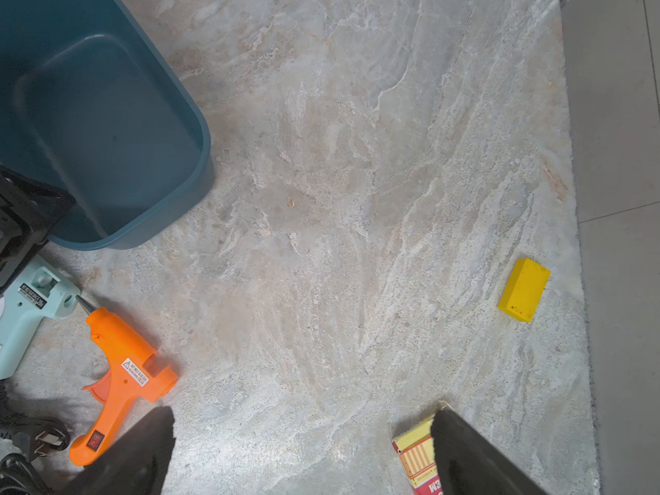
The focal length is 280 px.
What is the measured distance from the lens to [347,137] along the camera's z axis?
33.9cm

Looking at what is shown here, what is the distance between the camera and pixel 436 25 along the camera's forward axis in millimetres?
383

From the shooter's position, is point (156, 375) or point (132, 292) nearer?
point (156, 375)

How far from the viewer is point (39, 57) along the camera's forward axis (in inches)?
11.04

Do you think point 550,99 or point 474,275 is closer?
point 474,275

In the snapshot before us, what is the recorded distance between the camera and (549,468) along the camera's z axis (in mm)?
316

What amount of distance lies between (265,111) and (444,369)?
34.2cm

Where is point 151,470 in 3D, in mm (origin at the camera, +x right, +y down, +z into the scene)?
(-51, 59, 71)

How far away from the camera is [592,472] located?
323 mm

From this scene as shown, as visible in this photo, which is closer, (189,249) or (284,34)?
(189,249)

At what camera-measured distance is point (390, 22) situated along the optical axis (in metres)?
0.374

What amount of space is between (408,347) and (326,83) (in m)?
0.304

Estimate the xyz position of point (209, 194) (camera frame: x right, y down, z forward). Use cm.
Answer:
(-13.8, -5.5, 30.3)

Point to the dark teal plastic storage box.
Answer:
(182, 171)

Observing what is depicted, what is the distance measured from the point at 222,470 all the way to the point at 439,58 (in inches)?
20.03

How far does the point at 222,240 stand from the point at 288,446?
21.4cm

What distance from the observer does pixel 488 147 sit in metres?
0.365

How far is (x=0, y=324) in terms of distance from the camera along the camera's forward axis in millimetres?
234
